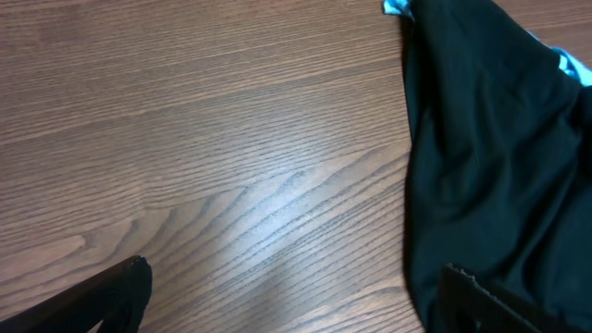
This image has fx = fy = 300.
[INFO] side offset from the gripper to the cloth seen at 498,203: 209 millimeters right
[INFO] TCP advance needed to reach the cloth seen at 498,203: 191 millimeters
